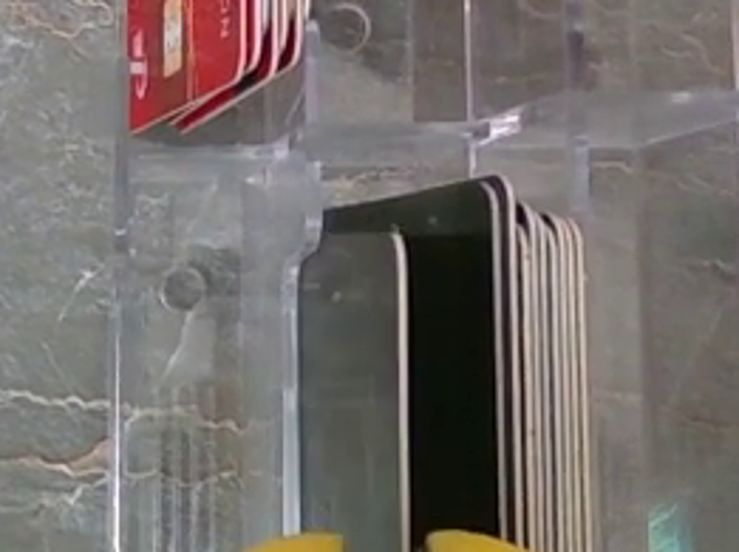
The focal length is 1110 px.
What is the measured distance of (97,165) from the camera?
175mm

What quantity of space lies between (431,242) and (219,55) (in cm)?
4.2

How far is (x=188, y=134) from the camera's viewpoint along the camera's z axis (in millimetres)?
176

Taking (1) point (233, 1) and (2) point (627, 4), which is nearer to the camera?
(1) point (233, 1)

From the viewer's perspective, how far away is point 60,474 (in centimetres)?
17.5

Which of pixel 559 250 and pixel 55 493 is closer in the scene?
pixel 559 250

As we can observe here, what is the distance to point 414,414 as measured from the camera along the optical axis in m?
0.10

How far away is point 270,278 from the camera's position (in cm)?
17.6

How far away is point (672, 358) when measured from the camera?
180 mm

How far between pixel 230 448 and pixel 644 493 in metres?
0.07

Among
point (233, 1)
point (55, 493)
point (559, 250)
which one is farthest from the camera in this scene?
point (55, 493)

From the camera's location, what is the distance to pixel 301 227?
0.580 ft

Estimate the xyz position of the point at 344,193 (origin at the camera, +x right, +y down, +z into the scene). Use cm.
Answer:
(-0.4, -1.3, 17.7)

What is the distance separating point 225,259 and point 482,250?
81 mm

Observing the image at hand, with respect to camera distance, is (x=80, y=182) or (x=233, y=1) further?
(x=80, y=182)

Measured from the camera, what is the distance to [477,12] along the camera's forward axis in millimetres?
179

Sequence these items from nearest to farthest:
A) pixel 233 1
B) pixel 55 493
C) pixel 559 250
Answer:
1. pixel 559 250
2. pixel 233 1
3. pixel 55 493

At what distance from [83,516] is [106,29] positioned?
0.08 m

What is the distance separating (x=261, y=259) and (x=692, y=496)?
7.9 centimetres

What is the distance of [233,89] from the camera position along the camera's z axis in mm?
133

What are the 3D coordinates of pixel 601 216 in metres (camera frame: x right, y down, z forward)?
(0.038, -0.010, 0.180)

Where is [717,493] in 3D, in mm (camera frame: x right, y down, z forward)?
(56, 35, 181)
